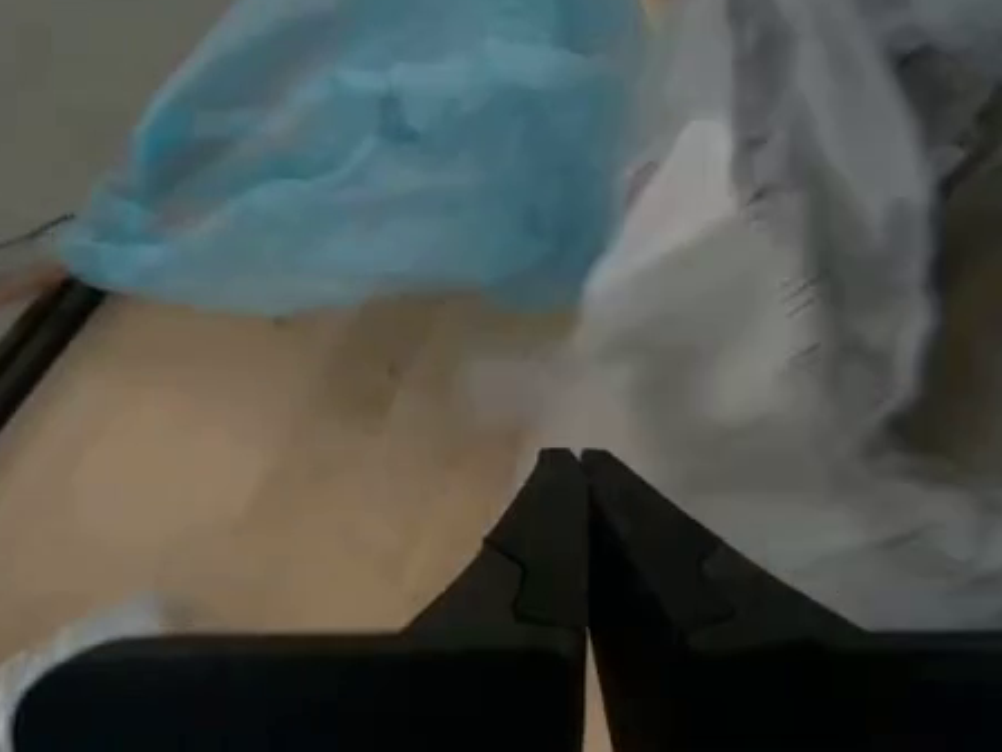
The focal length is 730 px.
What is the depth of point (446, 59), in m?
0.300
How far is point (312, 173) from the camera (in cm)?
29.9
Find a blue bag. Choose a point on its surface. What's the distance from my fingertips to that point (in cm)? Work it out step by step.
Where the fingertips would meet: at (588, 482), depth ≈ 11.0 cm
Blue bag: at (374, 146), depth ≈ 29.4 cm
Forward = object depth - fingertip depth = 29.4 - 11.0 = 18.4 cm
Right of the fingertips ≈ -7.0 cm
Down from the fingertips ≈ -10.4 cm
Straight-line distance = sqrt(forward^2 + right^2 + down^2) = sqrt(18.4^2 + (-7.0)^2 + (-10.4)^2) = 22.3 cm
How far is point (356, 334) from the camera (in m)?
0.415
